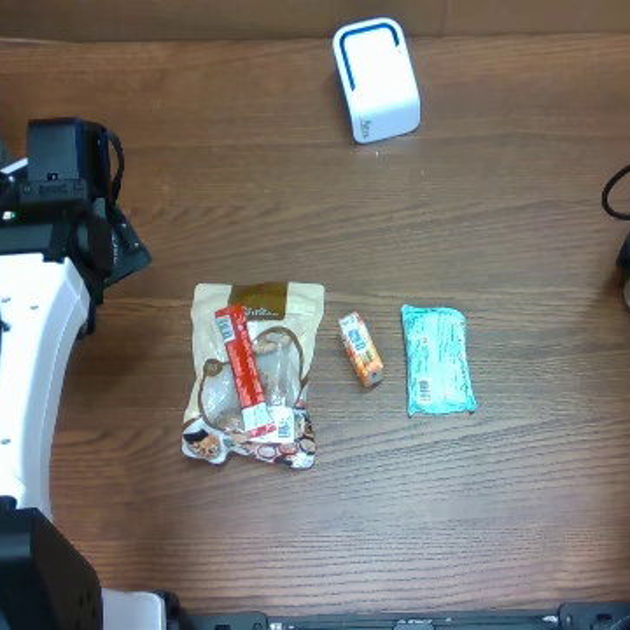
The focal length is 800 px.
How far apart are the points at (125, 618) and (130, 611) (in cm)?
1.5
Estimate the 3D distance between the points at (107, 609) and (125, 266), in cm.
30.2
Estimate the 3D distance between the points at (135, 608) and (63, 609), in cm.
21.5
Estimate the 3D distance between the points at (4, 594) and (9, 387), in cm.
11.4
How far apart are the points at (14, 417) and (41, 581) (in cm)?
9.4
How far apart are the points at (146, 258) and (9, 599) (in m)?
0.400
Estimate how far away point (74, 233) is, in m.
0.530
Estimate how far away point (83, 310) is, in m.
0.538
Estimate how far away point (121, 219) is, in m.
0.754
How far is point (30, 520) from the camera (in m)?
0.404
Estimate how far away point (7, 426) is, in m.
0.442
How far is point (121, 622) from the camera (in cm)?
59.4
